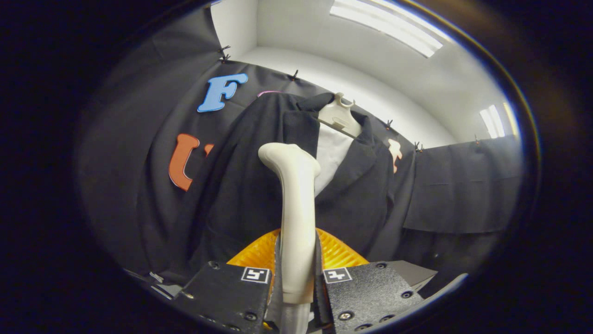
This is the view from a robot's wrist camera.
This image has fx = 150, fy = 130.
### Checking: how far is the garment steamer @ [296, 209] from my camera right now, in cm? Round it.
The garment steamer @ [296, 209] sits about 13 centimetres away.

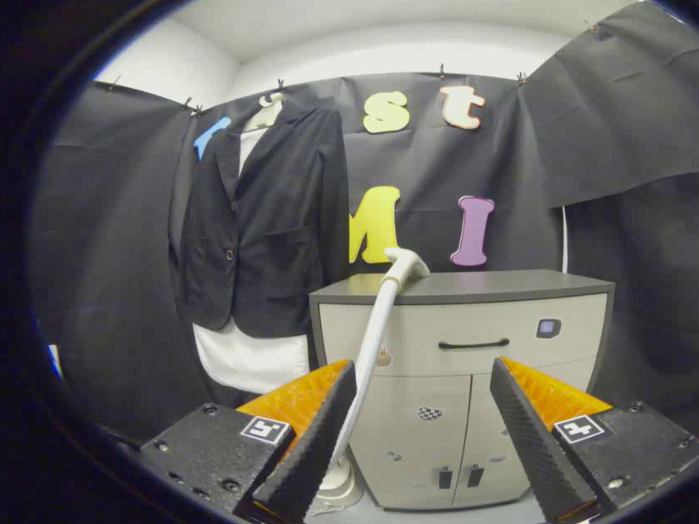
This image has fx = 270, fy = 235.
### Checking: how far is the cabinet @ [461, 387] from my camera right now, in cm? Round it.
The cabinet @ [461, 387] sits about 38 centimetres away.

